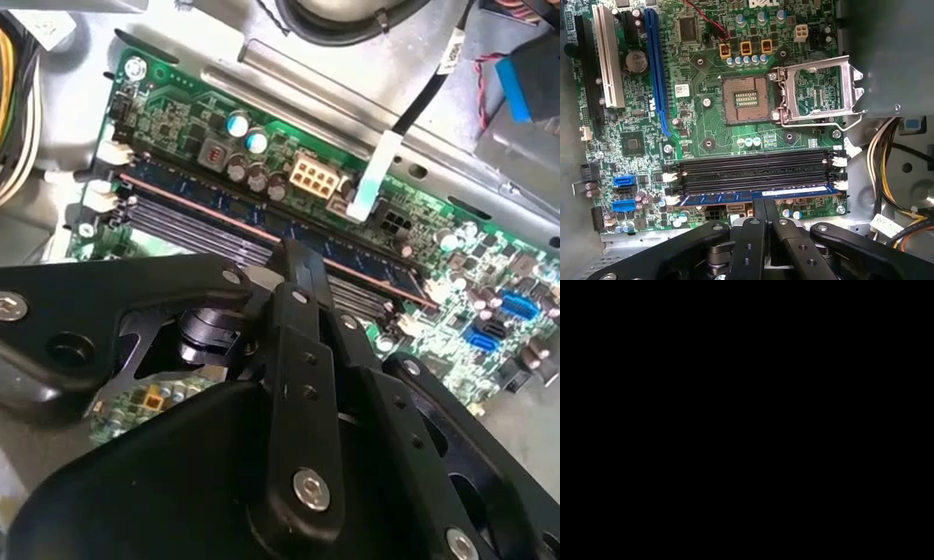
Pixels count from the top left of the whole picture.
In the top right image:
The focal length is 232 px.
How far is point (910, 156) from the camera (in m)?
0.221
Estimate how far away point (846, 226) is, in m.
0.223
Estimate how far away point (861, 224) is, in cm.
22.2
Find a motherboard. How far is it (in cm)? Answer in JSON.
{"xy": [706, 146], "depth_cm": 21.4}
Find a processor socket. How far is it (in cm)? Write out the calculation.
Location: (744, 99)
Edge pixels: (744, 77), (747, 122)
Apparent size = √((747 - 744)² + (122 - 77)²) = 45 px
Physical size ≈ 4.0 cm
Distance = focal length · physical size / apparent size = 232 · 4.0 / 45 = 20.6 cm
